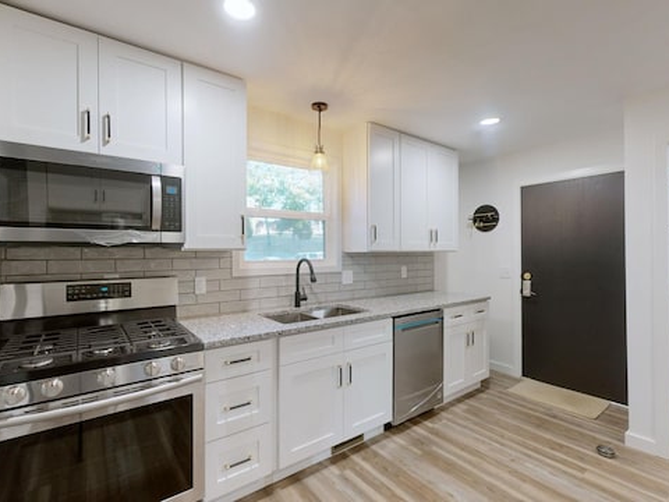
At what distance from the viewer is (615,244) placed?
314cm

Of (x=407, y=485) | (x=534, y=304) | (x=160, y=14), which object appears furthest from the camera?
(x=534, y=304)

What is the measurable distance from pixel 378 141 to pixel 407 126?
1.03 feet

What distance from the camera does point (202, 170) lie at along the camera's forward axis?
2.04m

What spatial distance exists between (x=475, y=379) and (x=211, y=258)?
2.68 m

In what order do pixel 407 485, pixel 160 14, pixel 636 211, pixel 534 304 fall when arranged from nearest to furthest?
1. pixel 160 14
2. pixel 407 485
3. pixel 636 211
4. pixel 534 304

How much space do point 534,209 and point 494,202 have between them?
1.48ft

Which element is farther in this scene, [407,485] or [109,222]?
[407,485]

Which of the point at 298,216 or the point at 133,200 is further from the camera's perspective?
the point at 298,216

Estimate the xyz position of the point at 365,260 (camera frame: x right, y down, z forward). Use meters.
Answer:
(0.30, 0.09, 3.34)

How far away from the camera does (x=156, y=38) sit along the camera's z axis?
69.8 inches

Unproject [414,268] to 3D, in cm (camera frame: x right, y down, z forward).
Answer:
(87, 19, 382)

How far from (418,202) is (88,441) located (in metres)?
2.89

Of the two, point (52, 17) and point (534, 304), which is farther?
point (534, 304)

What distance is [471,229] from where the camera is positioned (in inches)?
167

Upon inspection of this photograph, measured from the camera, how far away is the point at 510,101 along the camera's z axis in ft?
8.26

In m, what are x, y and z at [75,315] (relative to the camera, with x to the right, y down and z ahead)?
(-1.38, 0.35, 1.83)

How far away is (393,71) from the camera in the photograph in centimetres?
209

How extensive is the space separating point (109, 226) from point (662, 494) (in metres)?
3.32

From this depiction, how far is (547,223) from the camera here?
357 centimetres

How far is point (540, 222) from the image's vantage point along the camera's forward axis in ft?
11.9

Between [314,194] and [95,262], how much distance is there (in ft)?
5.56

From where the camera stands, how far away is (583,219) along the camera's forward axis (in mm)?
3332
